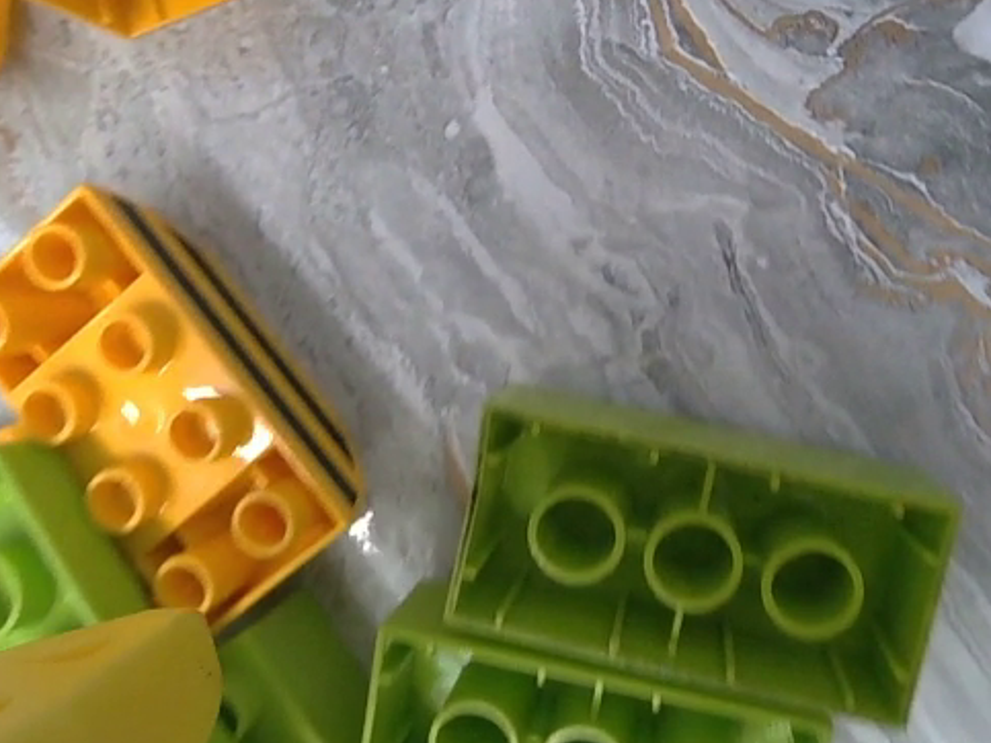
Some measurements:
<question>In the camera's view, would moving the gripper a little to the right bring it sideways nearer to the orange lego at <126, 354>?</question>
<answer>No</answer>
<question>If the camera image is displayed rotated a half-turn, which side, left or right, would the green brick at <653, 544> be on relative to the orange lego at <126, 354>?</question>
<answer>Left</answer>
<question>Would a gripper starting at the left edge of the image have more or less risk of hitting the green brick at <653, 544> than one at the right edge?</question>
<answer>Less</answer>
